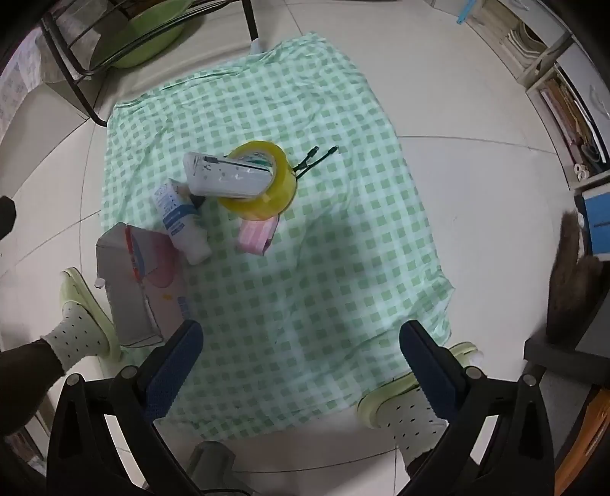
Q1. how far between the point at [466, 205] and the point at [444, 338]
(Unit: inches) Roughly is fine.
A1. Measured in 3D, the distance from the point at [466, 205] to the point at [444, 338] is 11 in.

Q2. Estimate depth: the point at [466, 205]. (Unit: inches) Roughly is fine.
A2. Along the camera's viewing axis, the point at [466, 205] is 15 in out.

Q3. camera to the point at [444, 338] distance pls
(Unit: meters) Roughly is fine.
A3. The distance from the camera to the point at [444, 338] is 0.38 m.

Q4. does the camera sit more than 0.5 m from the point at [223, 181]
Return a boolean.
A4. false

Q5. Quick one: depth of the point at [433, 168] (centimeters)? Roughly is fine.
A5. The point at [433, 168] has a depth from the camera of 39 cm.

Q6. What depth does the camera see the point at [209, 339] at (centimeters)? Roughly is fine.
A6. Seen from the camera, the point at [209, 339] lies at a depth of 37 cm.

